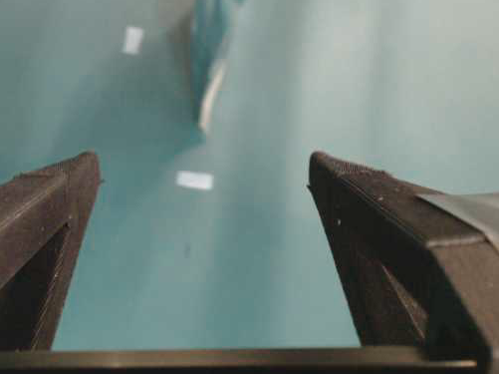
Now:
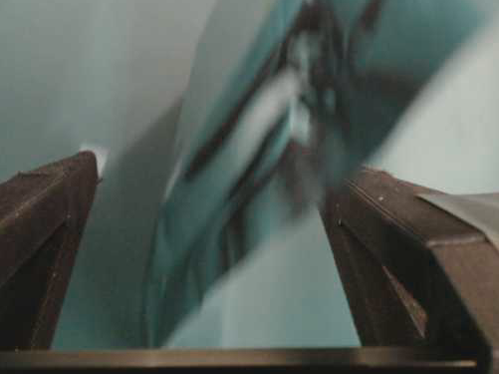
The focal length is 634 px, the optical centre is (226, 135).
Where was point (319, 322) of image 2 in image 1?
[263, 112]
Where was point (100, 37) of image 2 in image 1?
out of view
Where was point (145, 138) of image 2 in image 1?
[172, 27]
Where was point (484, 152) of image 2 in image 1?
[357, 27]
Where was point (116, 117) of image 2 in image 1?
[157, 18]
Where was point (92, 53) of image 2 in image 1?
out of view
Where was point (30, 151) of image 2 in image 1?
[117, 36]
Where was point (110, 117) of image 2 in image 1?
[154, 18]
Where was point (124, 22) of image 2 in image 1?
out of view
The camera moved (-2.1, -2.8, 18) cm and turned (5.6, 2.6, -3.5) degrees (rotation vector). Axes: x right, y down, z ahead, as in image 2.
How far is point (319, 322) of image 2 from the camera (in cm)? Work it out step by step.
Same point in image 1: (263, 112)
Lens distortion: small
Without the rotation = (263, 112) rotated by (-5.6, -2.6, 3.5) degrees = (234, 175)
Shift in y = 175 - 322 = -147 px
Pixels from centre = 175 - 135 = 40 px
Depth = (focal length * move down - pixels from centre * move ahead) / shift = (634 * (-2.8) - 40 * 18) / (-147) = (-1775.2 - 720) / (-147) = -2495.2 / (-147) = 17.0 cm
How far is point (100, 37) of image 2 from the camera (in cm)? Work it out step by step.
Same point in image 1: out of view, so can't triangulate
Depth ≈ 19.3 cm
